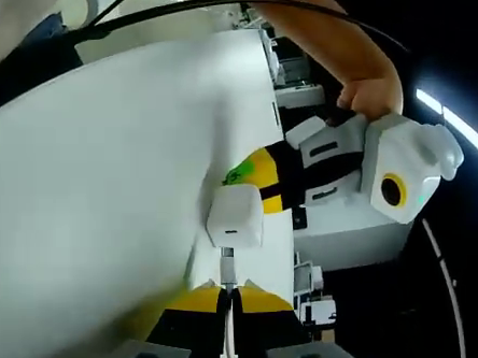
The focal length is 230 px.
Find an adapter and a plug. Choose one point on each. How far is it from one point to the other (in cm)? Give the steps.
Adapter: at (235, 216), depth ≈ 14.8 cm
Plug: at (226, 267), depth ≈ 12.4 cm
Gap in the image plane ≈ 2.6 cm
Depth gap = 14.8 − 12.4 = 2.4 cm
Straight-line distance = √(gap in the image plane² + depth gap²) = √(2.6² + 2.4²) = 3.5 cm
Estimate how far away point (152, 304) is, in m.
0.091
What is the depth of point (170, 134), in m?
0.132
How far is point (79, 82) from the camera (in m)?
0.066
